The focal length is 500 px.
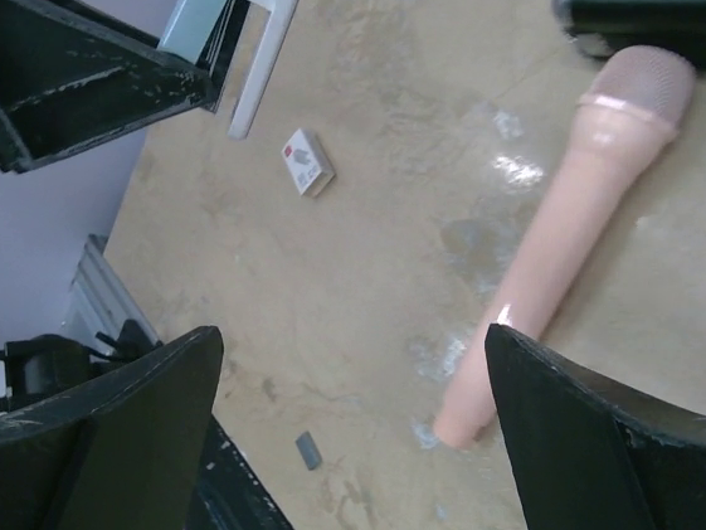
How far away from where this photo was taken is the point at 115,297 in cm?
64.5

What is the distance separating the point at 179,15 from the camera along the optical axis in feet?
0.66

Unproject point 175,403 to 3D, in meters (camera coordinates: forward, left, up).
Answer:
(0.113, 0.041, -0.032)

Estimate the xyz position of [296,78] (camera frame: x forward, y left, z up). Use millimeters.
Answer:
(469, 53, 175)

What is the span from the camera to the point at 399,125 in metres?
0.38

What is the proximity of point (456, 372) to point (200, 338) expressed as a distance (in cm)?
19.4

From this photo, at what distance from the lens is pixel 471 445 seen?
0.998ft

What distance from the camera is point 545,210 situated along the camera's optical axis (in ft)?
0.86

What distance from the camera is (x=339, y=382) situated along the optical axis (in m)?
0.38

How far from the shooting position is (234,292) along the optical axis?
1.589 feet

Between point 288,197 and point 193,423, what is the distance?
342mm

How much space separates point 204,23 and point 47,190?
56.9 centimetres

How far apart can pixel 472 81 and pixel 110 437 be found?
32.6 centimetres

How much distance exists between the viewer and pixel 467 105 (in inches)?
13.45

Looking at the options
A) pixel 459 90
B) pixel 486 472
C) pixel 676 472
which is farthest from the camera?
pixel 459 90

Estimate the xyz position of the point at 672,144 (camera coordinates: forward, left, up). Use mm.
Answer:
(256, -167, 63)

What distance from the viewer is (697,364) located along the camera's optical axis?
235mm

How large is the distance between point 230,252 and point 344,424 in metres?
0.22

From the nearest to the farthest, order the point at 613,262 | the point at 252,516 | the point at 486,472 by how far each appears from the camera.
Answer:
the point at 613,262 → the point at 486,472 → the point at 252,516

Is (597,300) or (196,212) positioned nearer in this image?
(597,300)

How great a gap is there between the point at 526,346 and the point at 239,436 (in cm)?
38.7

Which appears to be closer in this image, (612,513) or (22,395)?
(612,513)

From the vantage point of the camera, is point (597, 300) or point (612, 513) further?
point (597, 300)
